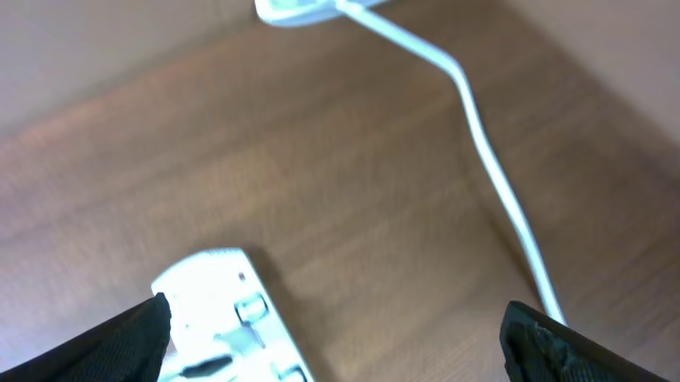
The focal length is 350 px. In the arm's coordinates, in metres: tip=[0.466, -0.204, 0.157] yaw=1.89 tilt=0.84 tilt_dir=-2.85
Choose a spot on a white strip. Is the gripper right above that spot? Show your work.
White strip: pixel (372, 20)
Spot straight below the gripper: (330, 330)
Error right in the picture ~ 0.039 m
Error up in the picture ~ 0.300 m
Picture right, in the arm's axes = (cos(yaw), sin(yaw)) = (cos(1.89), sin(1.89)) = (-0.314, 0.949)
Picture up, in the arm's axes = (-sin(yaw), cos(yaw)) = (-0.949, -0.314)
Move = error right * picture right + error up * picture up = 0.039 * (-0.314, 0.949) + 0.300 * (-0.949, -0.314) = (-0.297, -0.057) m
New position = tip + move = (0.466, -0.204) + (-0.297, -0.057) = (0.169, -0.261) m
Distance to move = sqrt((-0.297)**2 + (-0.057)**2) = 0.302 m
Lined up (within 0.02 m)? 0.302 >= 0.02, so no
